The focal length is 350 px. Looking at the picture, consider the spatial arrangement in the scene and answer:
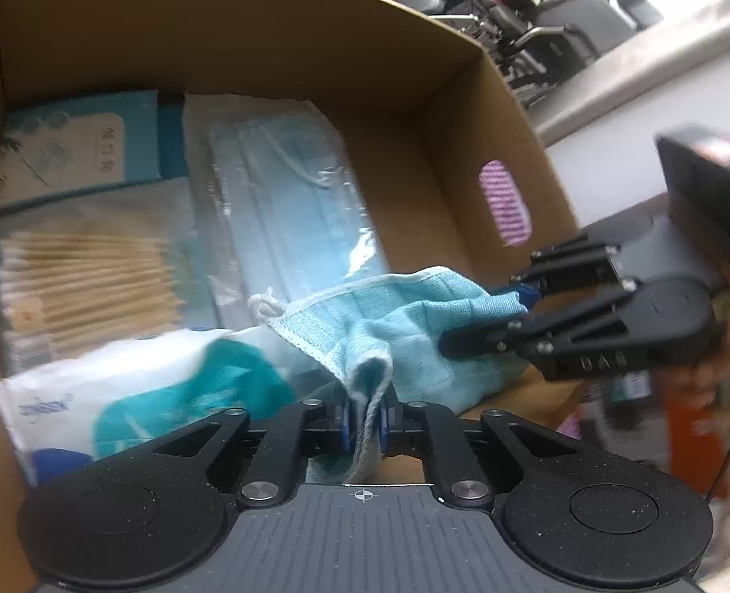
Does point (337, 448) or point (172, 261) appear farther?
point (172, 261)

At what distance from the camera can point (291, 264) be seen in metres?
0.186

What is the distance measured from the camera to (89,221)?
0.434ft

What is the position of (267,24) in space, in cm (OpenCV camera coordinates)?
(-6.1, -17.0, 16.8)

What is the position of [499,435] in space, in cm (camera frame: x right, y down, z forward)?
(3.2, 3.3, 7.6)

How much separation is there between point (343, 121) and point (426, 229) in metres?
0.108

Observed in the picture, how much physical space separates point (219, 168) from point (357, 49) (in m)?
0.131

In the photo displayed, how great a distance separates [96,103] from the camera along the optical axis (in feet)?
0.445

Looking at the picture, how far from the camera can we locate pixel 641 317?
9.7cm

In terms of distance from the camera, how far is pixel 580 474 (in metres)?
0.056

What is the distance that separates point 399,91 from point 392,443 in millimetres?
277

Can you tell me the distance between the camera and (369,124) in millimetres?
271

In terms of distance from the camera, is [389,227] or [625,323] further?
[389,227]

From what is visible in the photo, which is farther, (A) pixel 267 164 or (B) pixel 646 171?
(B) pixel 646 171

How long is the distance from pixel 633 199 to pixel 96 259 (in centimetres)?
103.2

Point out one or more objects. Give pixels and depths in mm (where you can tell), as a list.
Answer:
- white-and-teal tissue pack [142, 391]
- light blue cloth [402, 334]
- open cardboard box [464, 150]: 281 mm
- teal carton [67, 145]

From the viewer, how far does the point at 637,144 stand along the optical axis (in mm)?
664

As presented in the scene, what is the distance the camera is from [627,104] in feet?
2.164
